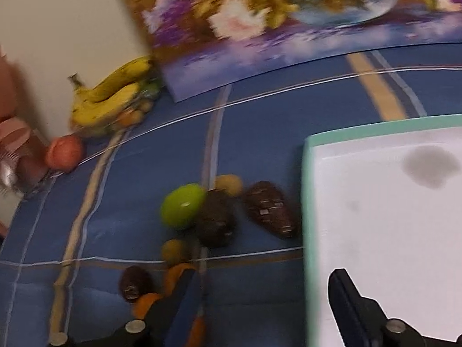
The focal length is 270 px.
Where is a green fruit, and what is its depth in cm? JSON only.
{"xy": [181, 205], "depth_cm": 24.7}
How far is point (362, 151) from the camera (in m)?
0.244
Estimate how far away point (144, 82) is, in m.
0.422
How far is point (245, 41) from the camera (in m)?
0.354
